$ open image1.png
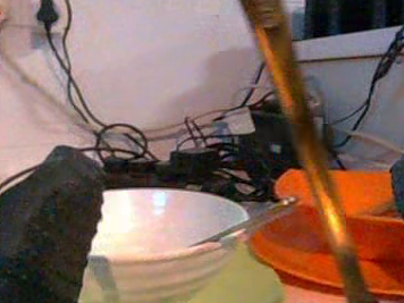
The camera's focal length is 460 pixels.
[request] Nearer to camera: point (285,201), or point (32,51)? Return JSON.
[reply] {"estimate": "point (285,201)"}
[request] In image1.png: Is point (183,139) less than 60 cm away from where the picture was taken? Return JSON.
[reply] {"estimate": false}
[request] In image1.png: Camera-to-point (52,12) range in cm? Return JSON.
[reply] {"estimate_cm": 71.5}
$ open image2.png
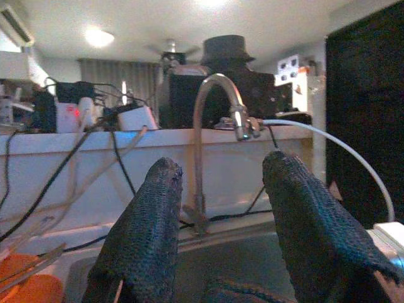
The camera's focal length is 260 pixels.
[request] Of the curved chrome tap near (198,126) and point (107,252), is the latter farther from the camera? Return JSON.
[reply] {"estimate": false}
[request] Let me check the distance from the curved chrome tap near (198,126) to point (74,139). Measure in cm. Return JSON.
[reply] {"estimate_cm": 23.7}
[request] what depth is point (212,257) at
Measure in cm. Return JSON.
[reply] {"estimate_cm": 51.3}
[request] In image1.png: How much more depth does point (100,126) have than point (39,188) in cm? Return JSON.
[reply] {"estimate_cm": 73.4}
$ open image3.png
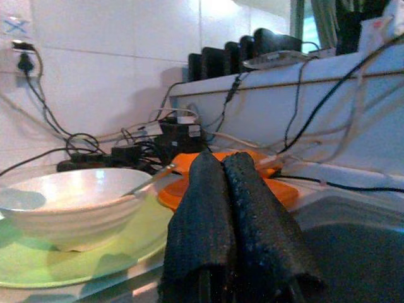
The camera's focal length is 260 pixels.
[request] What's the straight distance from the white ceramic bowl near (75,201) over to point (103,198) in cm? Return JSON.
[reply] {"estimate_cm": 3.4}
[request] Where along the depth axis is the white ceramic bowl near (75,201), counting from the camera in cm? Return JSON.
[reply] {"estimate_cm": 30.7}
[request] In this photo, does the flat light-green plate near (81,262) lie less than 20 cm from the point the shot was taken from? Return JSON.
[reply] {"estimate": false}
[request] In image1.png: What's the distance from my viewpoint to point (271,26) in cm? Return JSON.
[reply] {"estimate_cm": 8.1}
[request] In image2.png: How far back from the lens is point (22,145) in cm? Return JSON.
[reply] {"estimate_cm": 43.6}
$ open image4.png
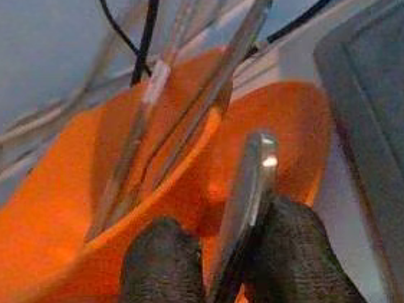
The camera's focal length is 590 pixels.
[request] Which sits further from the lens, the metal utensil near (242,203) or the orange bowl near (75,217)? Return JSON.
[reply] {"estimate": "orange bowl"}
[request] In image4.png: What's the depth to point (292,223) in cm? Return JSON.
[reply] {"estimate_cm": 8.5}
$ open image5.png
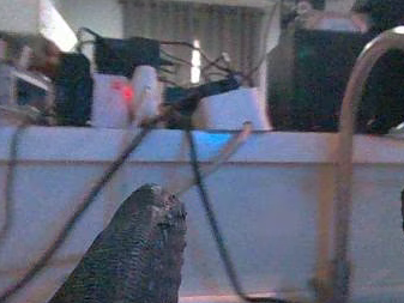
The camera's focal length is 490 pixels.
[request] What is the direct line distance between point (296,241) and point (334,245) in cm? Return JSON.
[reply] {"estimate_cm": 5.0}
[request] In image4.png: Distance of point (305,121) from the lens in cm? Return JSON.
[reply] {"estimate_cm": 30.1}
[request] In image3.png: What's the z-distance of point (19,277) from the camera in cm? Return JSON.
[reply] {"estimate_cm": 21.8}
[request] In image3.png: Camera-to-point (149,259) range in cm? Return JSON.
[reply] {"estimate_cm": 24.9}
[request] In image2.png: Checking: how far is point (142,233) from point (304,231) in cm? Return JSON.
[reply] {"estimate_cm": 4.3}
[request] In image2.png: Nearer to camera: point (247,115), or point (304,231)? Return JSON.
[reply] {"estimate": "point (304,231)"}
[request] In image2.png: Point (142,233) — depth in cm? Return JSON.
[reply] {"estimate_cm": 6.3}
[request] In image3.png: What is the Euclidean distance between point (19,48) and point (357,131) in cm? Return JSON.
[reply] {"estimate_cm": 76.5}
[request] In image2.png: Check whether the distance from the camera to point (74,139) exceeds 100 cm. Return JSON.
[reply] {"estimate": false}
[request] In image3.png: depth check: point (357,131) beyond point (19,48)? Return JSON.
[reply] {"estimate": false}
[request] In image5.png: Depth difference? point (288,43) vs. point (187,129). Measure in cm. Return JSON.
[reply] {"estimate_cm": 15.0}
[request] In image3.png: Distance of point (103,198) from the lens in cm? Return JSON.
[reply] {"estimate_cm": 30.9}
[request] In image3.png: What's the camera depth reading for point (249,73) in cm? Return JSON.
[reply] {"estimate_cm": 57.9}
